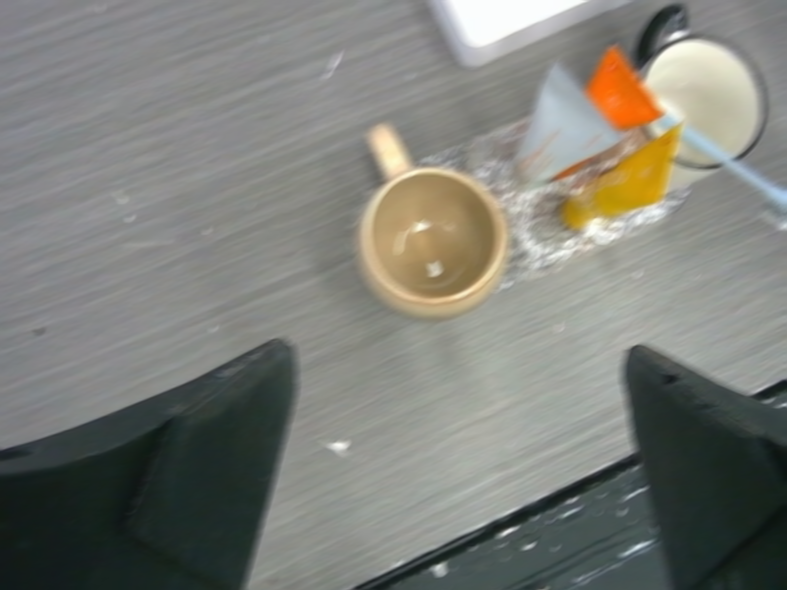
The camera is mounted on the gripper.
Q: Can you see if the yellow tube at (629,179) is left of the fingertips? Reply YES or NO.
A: NO
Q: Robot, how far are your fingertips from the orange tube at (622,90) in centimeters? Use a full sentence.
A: From the fingertips, the distance to the orange tube at (622,90) comes to 21.9 centimetres.
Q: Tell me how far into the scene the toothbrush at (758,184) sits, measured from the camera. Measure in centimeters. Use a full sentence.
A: The range from the camera to the toothbrush at (758,184) is 32.2 centimetres.
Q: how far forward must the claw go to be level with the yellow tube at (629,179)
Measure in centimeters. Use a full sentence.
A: The forward offset of the yellow tube at (629,179) from the gripper's fingertips along the gripper's axis is 17.6 centimetres.
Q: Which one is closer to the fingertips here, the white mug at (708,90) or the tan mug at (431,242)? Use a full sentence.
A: If you compare the white mug at (708,90) and the tan mug at (431,242), the one nearest the gripper jaws is the tan mug.
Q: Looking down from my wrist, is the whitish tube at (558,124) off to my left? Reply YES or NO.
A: NO
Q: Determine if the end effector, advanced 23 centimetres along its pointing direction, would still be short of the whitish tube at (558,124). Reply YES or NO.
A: NO
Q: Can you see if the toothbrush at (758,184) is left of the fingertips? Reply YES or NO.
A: NO
